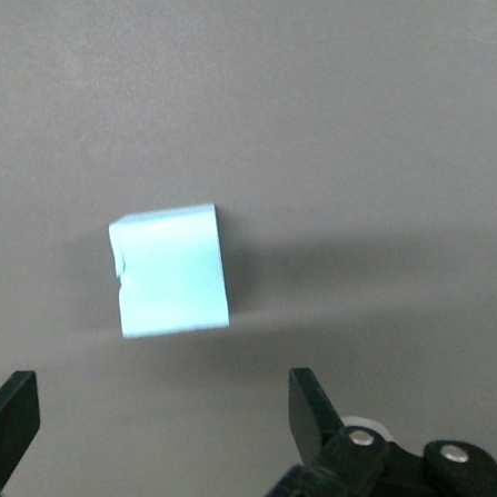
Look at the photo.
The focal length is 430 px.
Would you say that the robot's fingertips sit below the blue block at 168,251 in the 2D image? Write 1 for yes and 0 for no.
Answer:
1
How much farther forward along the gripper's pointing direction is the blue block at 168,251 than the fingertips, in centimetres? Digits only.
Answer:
8.4
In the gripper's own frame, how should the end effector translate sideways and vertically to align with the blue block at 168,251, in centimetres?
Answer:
left by 0.3 and up by 4.6
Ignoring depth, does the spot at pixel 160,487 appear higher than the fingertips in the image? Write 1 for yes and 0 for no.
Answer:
0
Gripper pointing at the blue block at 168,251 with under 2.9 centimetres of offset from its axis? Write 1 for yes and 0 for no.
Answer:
0
